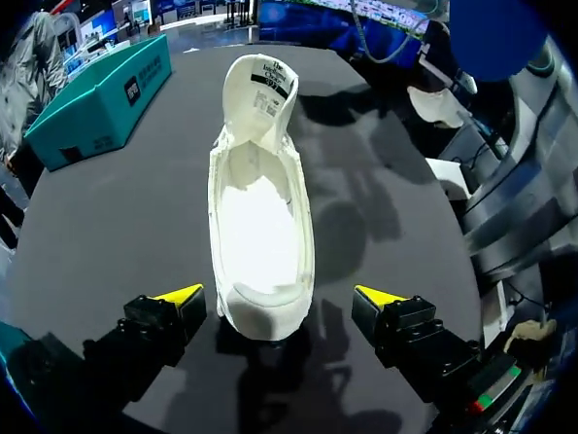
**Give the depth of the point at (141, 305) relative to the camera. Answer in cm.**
6.3 cm

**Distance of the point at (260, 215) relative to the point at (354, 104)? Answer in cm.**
37.0 cm

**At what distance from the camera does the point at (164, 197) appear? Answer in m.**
0.244 m

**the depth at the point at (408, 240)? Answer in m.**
0.257 m

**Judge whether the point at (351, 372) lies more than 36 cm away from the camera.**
no

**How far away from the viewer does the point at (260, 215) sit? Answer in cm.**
22.9 cm

